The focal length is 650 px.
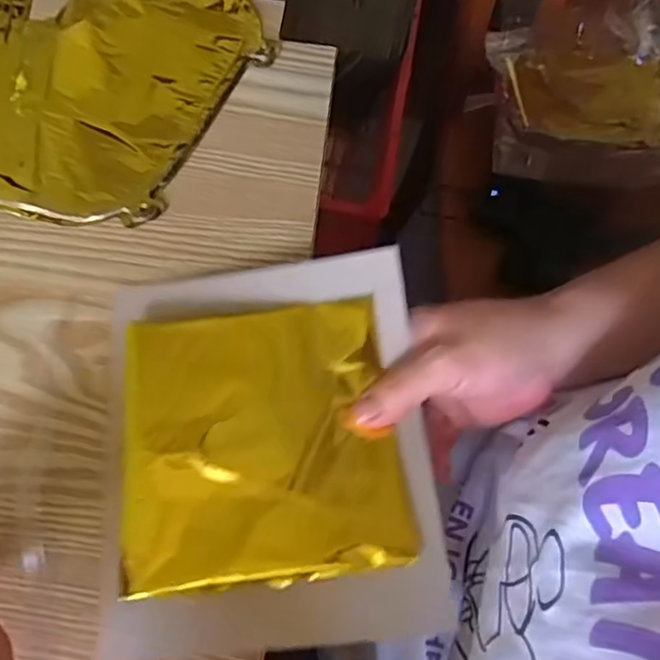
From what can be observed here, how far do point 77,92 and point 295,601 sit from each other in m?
0.341

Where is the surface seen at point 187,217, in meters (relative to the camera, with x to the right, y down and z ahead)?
(-0.088, -0.069, 0.394)

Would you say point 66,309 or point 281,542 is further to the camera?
point 66,309

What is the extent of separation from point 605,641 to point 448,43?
3.521ft

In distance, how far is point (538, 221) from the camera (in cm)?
82.1

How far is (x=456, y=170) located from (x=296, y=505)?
2.541 feet

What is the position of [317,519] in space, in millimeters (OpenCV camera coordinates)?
(-6, 90, 309)

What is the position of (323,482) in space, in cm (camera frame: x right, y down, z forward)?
(-0.3, 7.4, 31.8)

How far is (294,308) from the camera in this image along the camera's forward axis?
0.352 metres

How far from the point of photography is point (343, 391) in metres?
0.340

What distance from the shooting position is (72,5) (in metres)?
0.450

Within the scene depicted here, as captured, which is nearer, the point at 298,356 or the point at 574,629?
the point at 574,629

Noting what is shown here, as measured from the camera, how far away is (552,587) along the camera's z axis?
24.6 cm

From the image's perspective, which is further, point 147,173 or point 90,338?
point 147,173

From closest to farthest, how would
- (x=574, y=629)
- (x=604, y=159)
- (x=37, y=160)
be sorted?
(x=574, y=629)
(x=37, y=160)
(x=604, y=159)

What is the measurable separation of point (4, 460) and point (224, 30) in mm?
322

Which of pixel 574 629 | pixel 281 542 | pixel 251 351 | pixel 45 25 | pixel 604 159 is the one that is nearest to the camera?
pixel 574 629

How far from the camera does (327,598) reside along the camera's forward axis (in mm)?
303

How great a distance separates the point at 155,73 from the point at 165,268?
0.470 ft

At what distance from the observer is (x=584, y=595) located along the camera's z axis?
0.231 metres

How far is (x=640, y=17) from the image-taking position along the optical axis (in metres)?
0.900

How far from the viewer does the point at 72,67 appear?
424 millimetres

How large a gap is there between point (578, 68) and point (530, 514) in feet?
2.531
